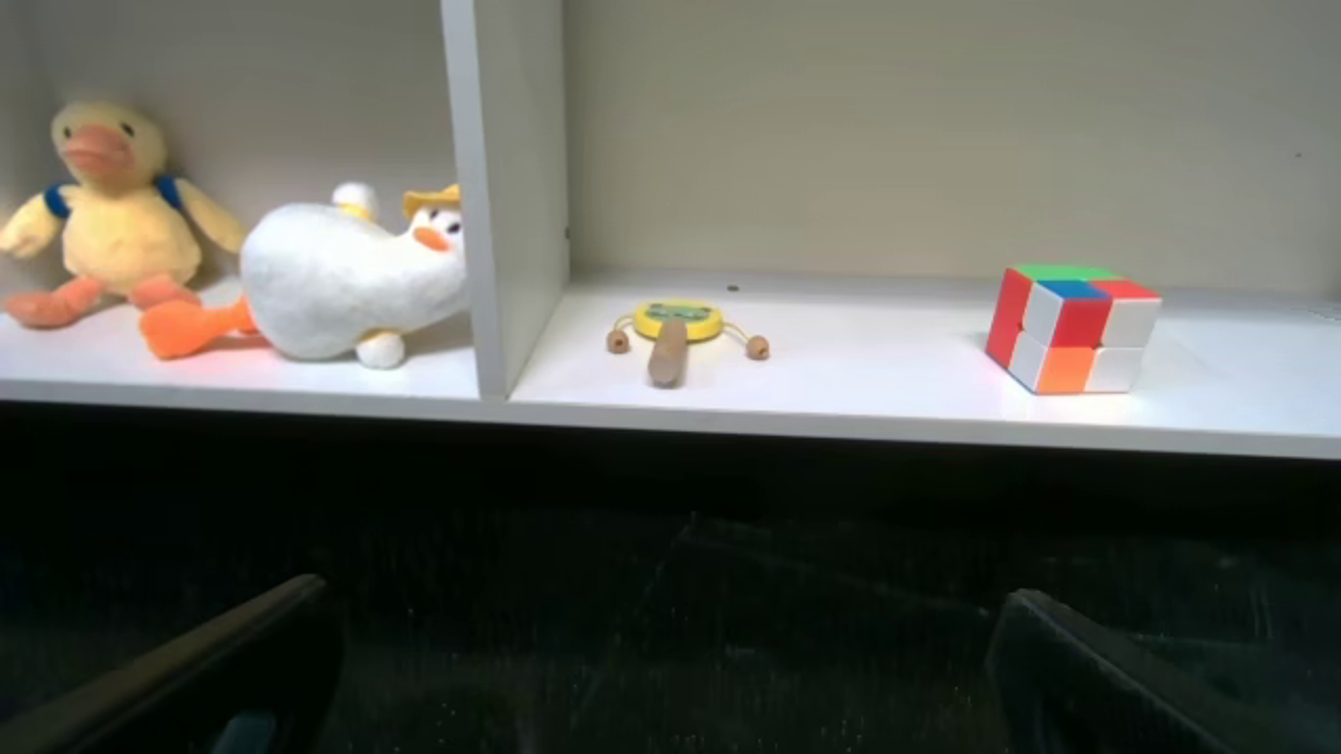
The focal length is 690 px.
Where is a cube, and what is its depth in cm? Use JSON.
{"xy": [1073, 321], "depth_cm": 31.6}
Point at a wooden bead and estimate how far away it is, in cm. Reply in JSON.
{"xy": [757, 348], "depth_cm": 36.0}
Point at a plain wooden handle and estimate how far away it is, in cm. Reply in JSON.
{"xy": [673, 338], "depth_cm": 35.7}
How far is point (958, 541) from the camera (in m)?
0.373
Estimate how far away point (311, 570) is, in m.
0.345
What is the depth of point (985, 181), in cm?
43.9
